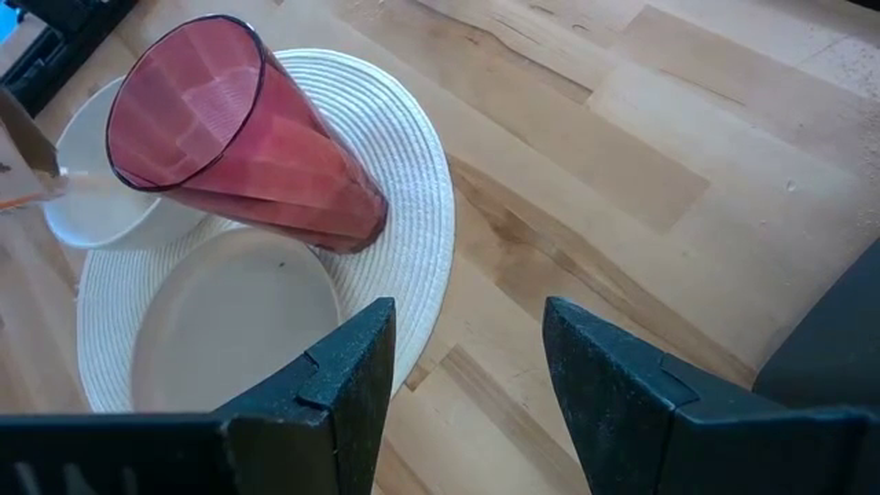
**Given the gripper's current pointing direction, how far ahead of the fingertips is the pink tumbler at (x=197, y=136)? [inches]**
Approximately 6.2 inches.

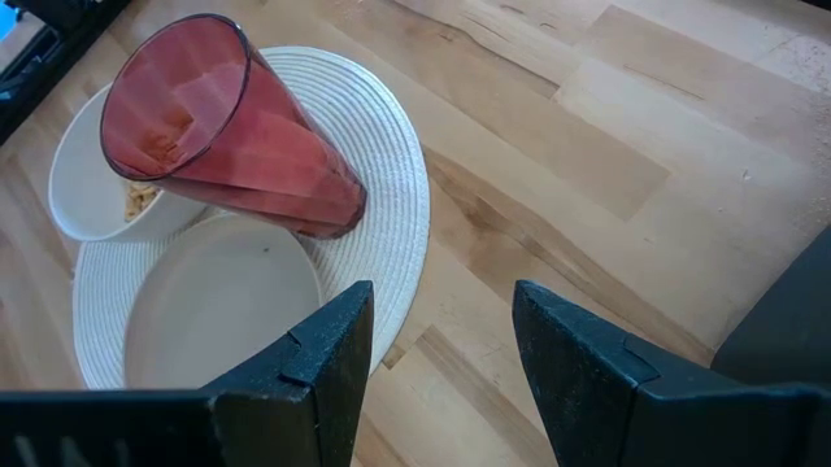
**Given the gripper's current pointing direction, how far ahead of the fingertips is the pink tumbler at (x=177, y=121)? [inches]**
Approximately 6.1 inches.

